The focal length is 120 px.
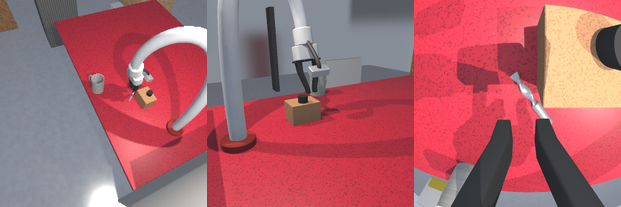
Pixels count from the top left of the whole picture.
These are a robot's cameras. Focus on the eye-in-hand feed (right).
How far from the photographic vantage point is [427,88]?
15.8 centimetres

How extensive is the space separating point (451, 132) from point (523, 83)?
0.143 metres

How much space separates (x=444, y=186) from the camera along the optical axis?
164.5 centimetres

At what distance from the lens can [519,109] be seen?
15.9 cm

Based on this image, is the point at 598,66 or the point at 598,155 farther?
the point at 598,155

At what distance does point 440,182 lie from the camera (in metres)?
1.687

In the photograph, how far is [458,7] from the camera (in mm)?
112

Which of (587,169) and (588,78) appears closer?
(588,78)

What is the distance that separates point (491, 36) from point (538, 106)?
3.89 inches

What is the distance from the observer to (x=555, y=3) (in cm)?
10.5

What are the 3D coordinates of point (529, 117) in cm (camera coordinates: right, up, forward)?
(1.6, -1.9, 16.3)

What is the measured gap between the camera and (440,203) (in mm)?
124

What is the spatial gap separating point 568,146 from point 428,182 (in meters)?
2.875

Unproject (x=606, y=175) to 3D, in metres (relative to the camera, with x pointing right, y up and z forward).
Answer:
(0.215, -0.178, 0.211)

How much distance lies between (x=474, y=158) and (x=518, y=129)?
106 millimetres

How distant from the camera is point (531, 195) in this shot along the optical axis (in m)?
1.636
